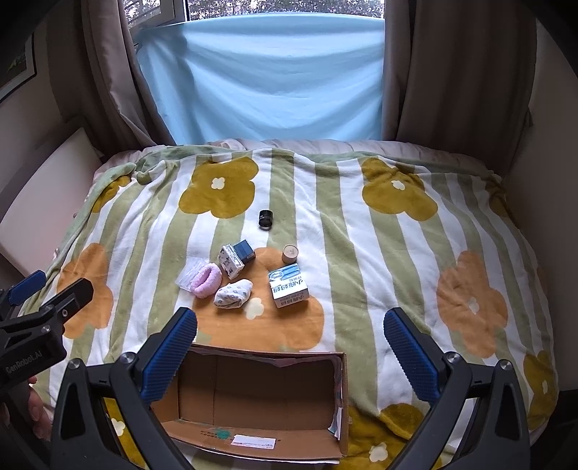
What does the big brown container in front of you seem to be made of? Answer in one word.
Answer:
Cardboard
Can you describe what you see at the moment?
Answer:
Black and blue robot arms reach over a bed with a striped, flowered cover, where several small items lie behind an open brown box, with a light blue cloth hanging at the window.
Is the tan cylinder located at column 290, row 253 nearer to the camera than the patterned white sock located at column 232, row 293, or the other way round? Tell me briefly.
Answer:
The patterned white sock is nearer the lens.
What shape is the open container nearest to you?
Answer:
Rectangular
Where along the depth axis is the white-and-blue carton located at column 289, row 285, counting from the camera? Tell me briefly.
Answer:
I'd estimate 39.3 cm.
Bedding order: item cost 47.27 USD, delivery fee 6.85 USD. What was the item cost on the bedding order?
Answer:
The item cost was 47.27 USD.
